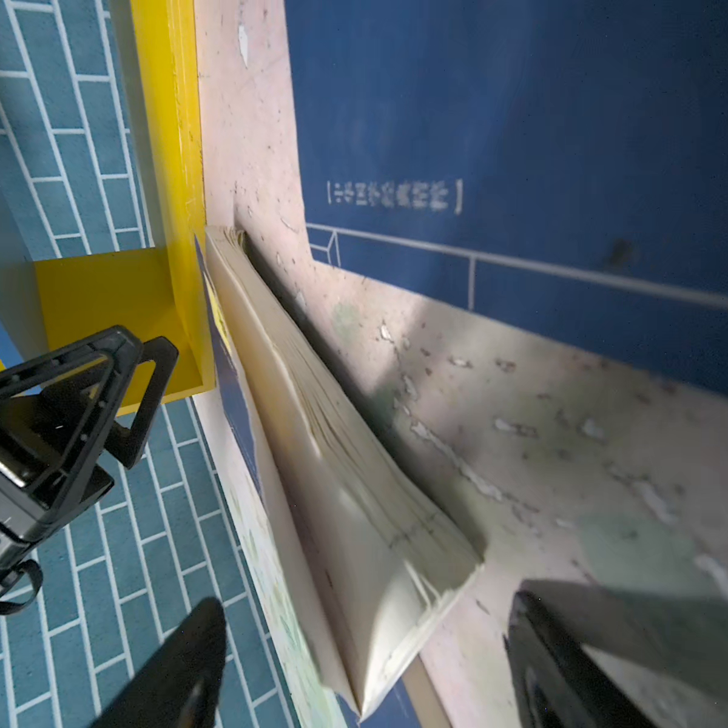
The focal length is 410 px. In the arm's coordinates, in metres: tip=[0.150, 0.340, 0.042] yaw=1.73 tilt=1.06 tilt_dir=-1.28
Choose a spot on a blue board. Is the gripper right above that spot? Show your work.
Blue board: at (648, 180)
Where the gripper would land: (458, 553)
Error right in the image: about 0.017 m
Error up in the image: about 0.086 m
Image right, in the arm's axes = (cos(yaw), sin(yaw)) = (cos(1.73), sin(1.73)) = (-0.159, 0.987)
Image up, in the arm's axes = (-sin(yaw), cos(yaw)) = (-0.987, -0.159)
Move = error right * image right + error up * image up = 0.017 * (-0.159, 0.987) + 0.086 * (-0.987, -0.159) = (-0.088, 0.003) m
New position = tip + move = (0.150, 0.340) + (-0.088, 0.003) = (0.062, 0.343) m
Distance to move = sqrt((-0.088)^2 + 0.003^2) = 0.088 m
Lined up (within 0.02 m)? 0.088 >= 0.02, so no
